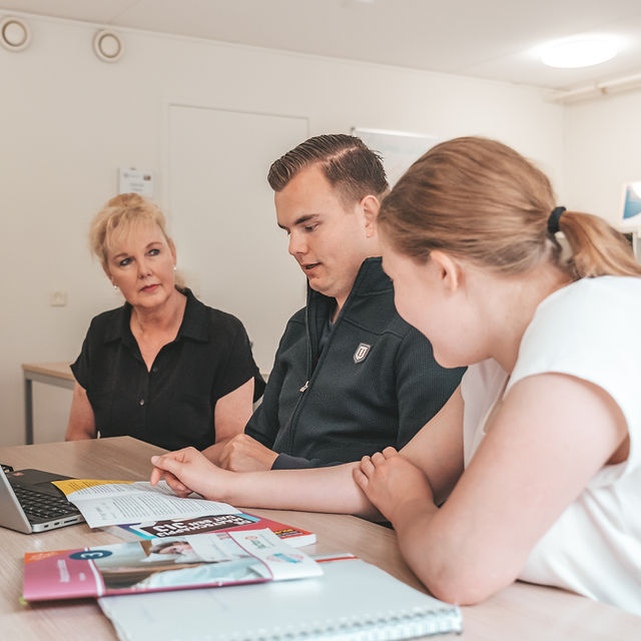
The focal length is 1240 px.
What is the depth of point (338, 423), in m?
2.101
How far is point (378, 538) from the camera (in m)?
1.708
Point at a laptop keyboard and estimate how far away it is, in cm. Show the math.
Position in the image: (43, 504)
Edge pixels: (16, 496), (78, 513)
Size in the image = √((78 - 16)² + (513 - 496)²) = 64 px
Actual size ≈ 9.4 cm
Depth = focal length · actual size / size in the image = 1240 · 9.4 / 64 = 182.1 cm
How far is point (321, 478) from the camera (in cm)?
185.4
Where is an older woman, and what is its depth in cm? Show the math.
Position in the image: (158, 346)
Edge pixels: (114, 197), (186, 444)
Size in the image = √((186 - 114)² + (444 - 197)²) = 257 px
Actual size ≈ 58.1 cm
Depth = focal length · actual size / size in the image = 1240 · 58.1 / 257 = 280.3 cm
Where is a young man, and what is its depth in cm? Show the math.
Position in the image: (338, 327)
Edge pixels: (338, 462), (341, 134)
Size in the image = √((341 - 338)² + (462 - 134)²) = 328 px
Actual size ≈ 57.0 cm
Depth = focal length · actual size / size in the image = 1240 · 57.0 / 328 = 215.5 cm
